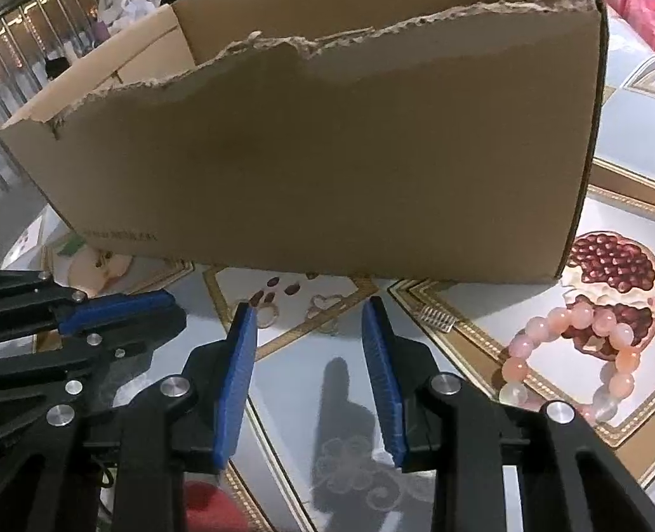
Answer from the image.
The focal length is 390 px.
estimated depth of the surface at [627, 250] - 13.3 cm
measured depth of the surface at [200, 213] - 16.9 cm
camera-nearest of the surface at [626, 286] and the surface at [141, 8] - the surface at [626, 286]
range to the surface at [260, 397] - 15.2 cm
